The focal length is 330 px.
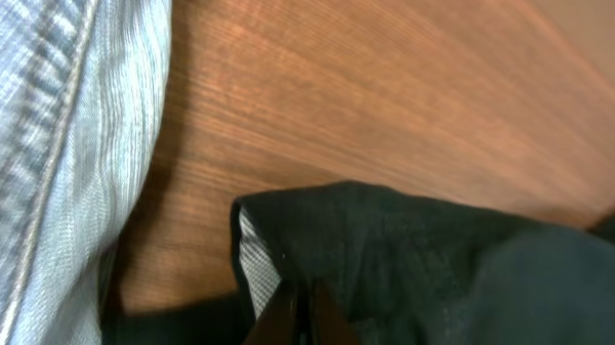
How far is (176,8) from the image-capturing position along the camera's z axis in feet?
0.467

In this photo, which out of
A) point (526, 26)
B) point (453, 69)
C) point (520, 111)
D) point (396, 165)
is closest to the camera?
point (396, 165)

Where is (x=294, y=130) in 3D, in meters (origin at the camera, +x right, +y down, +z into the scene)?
(-0.006, -0.020, 0.163)

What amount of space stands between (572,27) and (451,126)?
0.216 m

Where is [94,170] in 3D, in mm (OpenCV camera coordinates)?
(-54, -1, 83)

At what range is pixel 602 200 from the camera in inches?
12.66

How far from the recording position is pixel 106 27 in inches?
3.30

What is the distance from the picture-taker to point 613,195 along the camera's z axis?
335 mm

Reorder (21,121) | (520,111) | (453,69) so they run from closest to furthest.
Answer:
(21,121), (453,69), (520,111)

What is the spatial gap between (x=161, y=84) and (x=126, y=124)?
0.057 ft

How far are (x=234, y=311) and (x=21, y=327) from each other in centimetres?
7.1

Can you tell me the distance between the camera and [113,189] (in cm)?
8.8

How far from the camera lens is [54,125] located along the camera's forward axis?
0.075m

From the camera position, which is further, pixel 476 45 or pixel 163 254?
pixel 476 45

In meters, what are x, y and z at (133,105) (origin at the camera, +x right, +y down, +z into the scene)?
(-0.048, -0.018, 0.092)

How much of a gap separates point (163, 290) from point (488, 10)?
0.994 feet

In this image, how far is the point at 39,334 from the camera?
0.245 feet

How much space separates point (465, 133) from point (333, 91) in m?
0.110

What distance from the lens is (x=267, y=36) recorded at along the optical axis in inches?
6.40

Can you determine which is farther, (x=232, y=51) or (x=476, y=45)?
(x=476, y=45)

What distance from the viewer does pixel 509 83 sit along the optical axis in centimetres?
26.8

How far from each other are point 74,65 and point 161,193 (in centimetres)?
6.1
